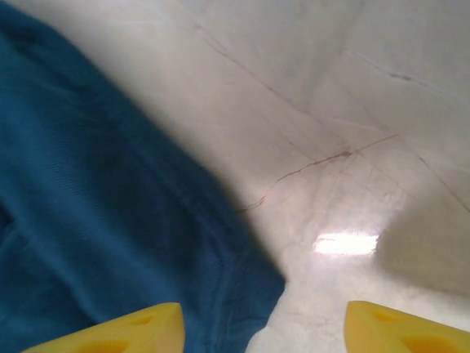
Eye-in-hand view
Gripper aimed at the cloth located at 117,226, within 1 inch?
No
